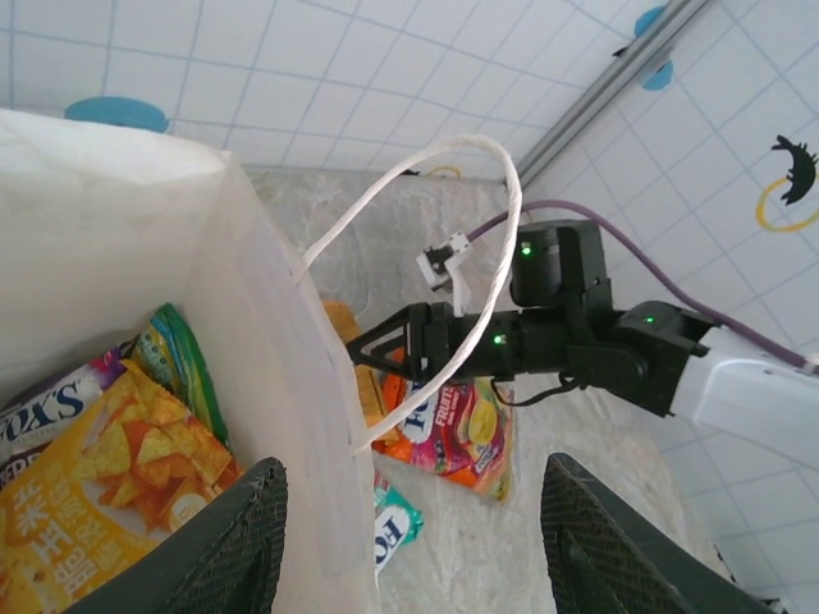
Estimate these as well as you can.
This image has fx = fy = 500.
- Treated as a south-up map, would the green packet at x=166, y=351 lie to the north of the yellow-orange packet at x=137, y=466?
- No
- To drag a selection box from the center of the yellow-orange packet at x=137, y=466 to the center of the green packet at x=166, y=351 in top-origin pixel coordinates, would the y displacement be negative or positive?
- Negative
- On which side of the green packet at x=166, y=351, left or right as the camera sees it, should a brace go so it doesn't tip when the gripper pushes it sideways?
- Left
- Drawing a vertical line through the purple packet at x=41, y=412, how many of the green packet at x=166, y=351 and the purple packet at x=41, y=412 lie strictly to its right in the picture: none or one?
- One
